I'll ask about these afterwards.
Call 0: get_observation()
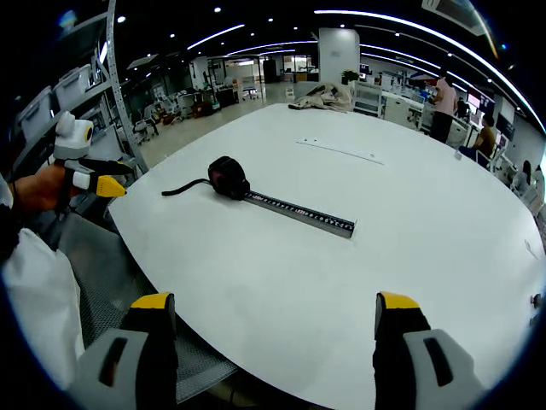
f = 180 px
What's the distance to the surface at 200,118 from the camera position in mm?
It's about 3822 millimetres away.
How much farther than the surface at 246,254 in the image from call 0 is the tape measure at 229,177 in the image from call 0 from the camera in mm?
59 millimetres.
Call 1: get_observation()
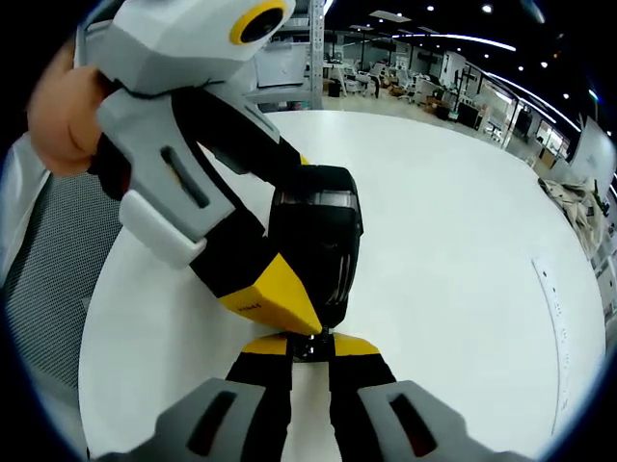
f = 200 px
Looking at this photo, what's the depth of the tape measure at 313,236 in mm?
Roughly 89 millimetres from the viewpoint.
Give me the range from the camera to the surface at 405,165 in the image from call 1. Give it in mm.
Depth: 270 millimetres.
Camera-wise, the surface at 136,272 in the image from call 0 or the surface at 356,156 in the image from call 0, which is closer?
Going with the surface at 136,272 in the image from call 0.
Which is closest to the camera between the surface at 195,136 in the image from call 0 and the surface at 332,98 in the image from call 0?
The surface at 332,98 in the image from call 0 is closest.
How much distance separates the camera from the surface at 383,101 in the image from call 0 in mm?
I'd say 2223 millimetres.
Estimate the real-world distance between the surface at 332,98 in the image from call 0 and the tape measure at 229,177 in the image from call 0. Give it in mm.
Roughly 998 millimetres.
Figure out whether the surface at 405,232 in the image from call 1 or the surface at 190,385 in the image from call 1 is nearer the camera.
Pretty sure it's the surface at 190,385 in the image from call 1.
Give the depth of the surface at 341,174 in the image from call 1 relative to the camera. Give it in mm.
100 millimetres or so.
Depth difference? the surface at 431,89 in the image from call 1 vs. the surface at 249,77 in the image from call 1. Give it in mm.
It's 2358 millimetres deeper.
